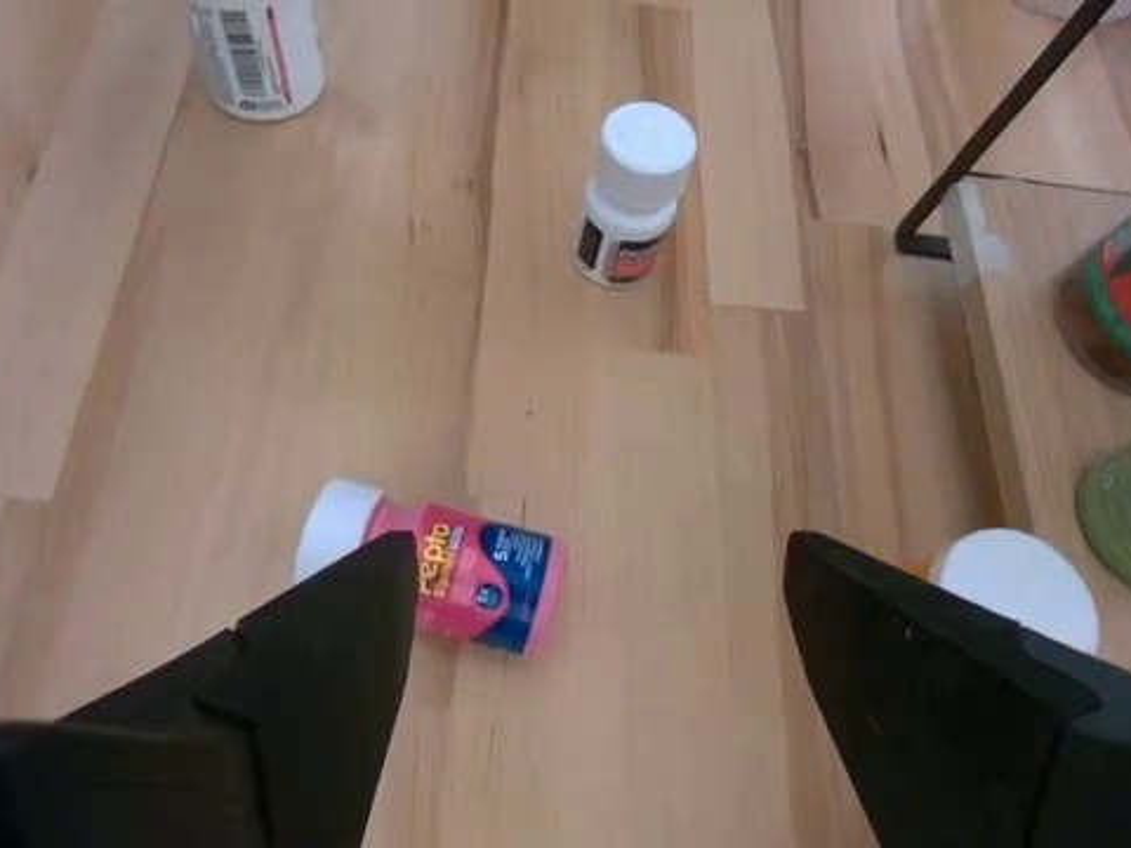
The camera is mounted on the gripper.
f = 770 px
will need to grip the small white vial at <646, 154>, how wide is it For the small white vial at <646, 154>, the width is 33 millimetres.
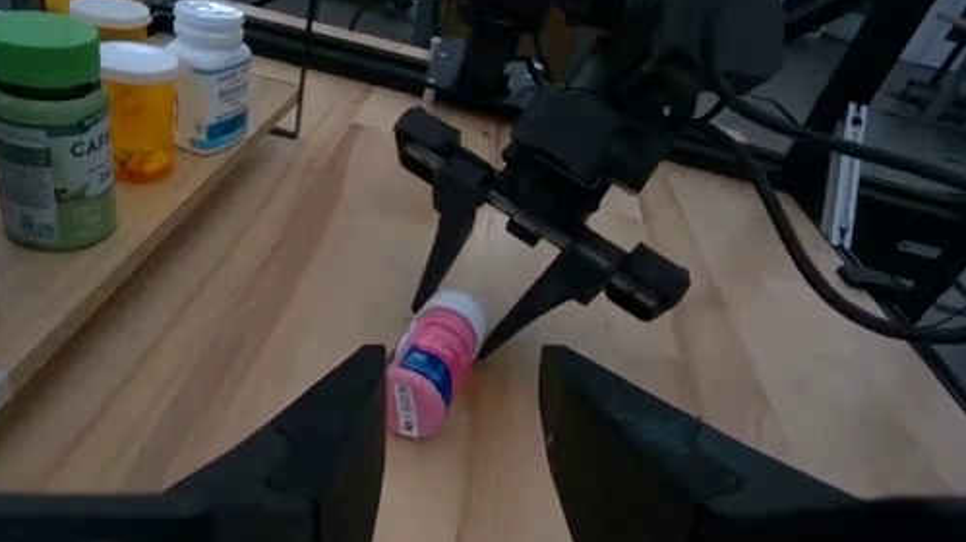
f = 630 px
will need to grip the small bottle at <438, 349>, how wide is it For the small bottle at <438, 349>, the width is 35 millimetres.
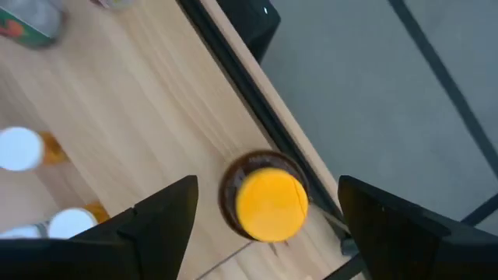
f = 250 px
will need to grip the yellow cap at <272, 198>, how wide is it For the yellow cap at <272, 198>, the width is 47 millimetres.
